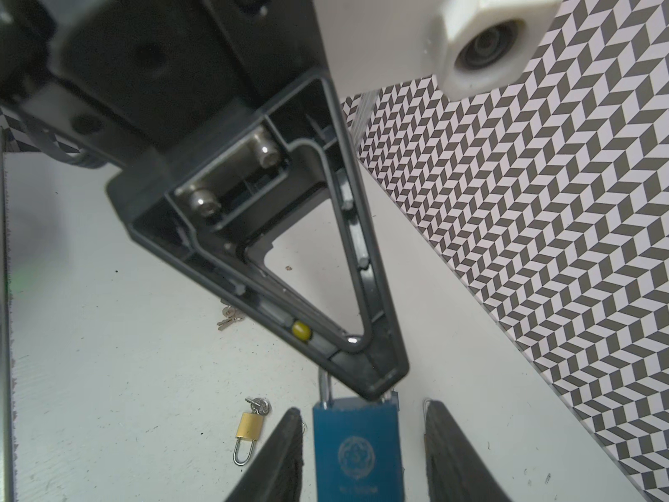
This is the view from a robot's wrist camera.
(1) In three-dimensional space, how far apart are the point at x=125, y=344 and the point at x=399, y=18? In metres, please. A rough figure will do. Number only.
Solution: 0.41
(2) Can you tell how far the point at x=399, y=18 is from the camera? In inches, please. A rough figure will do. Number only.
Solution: 3
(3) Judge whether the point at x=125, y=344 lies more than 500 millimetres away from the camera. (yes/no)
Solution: No.
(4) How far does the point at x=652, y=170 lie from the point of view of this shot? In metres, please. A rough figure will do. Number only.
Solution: 0.38
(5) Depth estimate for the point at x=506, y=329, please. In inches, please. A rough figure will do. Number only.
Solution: 23
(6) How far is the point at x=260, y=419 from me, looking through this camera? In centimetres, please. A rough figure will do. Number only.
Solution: 33
